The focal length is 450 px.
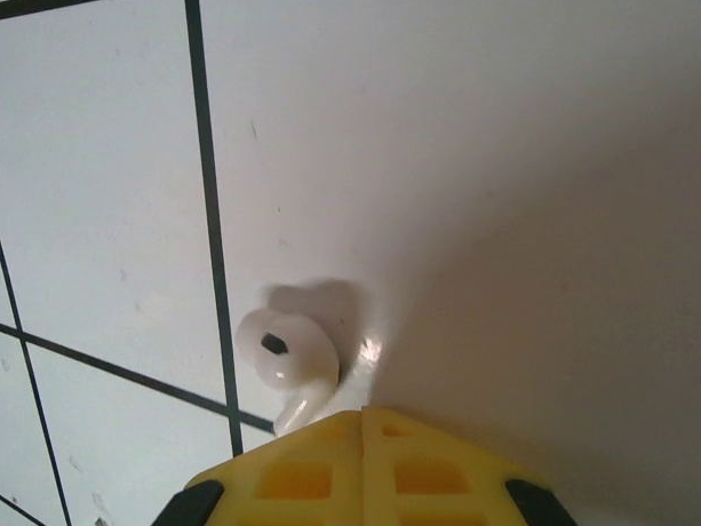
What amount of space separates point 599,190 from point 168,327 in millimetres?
105

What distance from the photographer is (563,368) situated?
0.073 meters

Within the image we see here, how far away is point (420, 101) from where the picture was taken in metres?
0.073

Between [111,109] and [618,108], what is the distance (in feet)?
0.347

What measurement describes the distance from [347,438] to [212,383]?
54 millimetres

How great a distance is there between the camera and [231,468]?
0.067 m

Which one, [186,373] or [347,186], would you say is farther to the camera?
[186,373]

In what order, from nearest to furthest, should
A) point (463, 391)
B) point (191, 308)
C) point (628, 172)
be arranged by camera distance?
point (628, 172)
point (463, 391)
point (191, 308)

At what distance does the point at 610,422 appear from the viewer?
0.236ft

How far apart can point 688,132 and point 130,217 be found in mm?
115

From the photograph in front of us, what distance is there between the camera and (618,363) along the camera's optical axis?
0.226 feet

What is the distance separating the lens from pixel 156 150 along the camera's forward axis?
4.10 inches

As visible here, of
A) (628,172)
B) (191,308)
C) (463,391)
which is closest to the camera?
(628,172)

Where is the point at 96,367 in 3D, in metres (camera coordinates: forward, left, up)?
(0.143, 0.081, -0.033)

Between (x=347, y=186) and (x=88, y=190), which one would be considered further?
(x=88, y=190)

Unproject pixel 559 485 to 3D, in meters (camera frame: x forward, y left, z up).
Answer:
(0.079, -0.037, -0.039)

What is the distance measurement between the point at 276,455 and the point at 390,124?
2.25 inches

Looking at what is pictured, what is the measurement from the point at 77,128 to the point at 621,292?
0.127 metres

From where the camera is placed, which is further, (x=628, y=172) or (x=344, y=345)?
(x=344, y=345)

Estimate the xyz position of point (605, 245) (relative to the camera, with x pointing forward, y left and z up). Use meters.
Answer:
(0.066, -0.037, 0.003)

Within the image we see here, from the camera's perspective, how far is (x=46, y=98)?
0.119m

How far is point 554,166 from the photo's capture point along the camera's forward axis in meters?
0.066

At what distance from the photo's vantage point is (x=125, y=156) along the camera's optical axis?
0.360 feet
